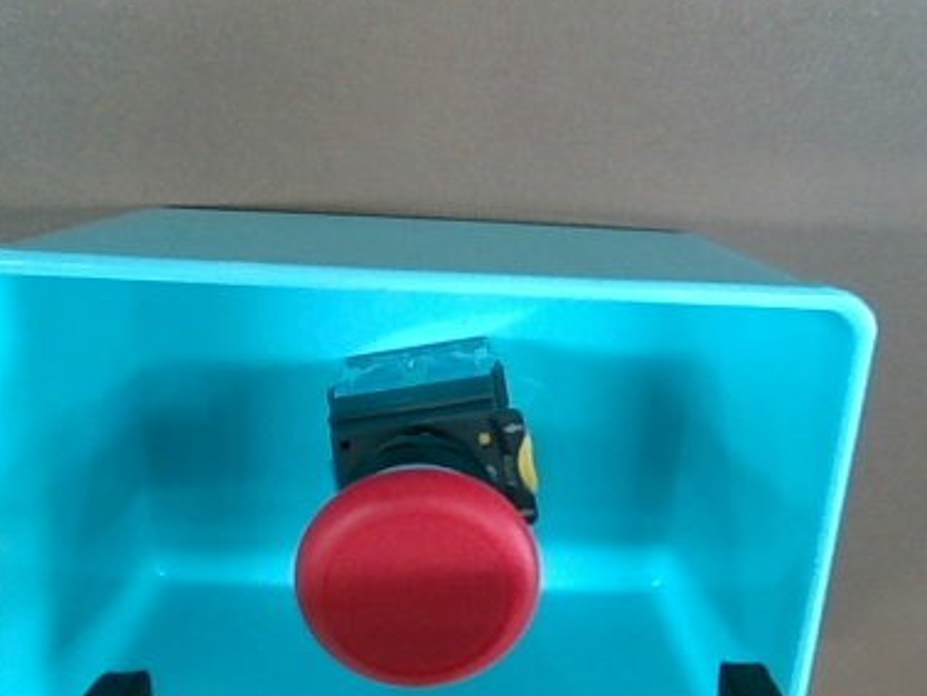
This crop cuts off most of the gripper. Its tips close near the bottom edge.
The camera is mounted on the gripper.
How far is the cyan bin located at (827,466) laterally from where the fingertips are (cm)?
Right: 6.4 centimeters.
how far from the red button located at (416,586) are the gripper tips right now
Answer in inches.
1.1 inches.
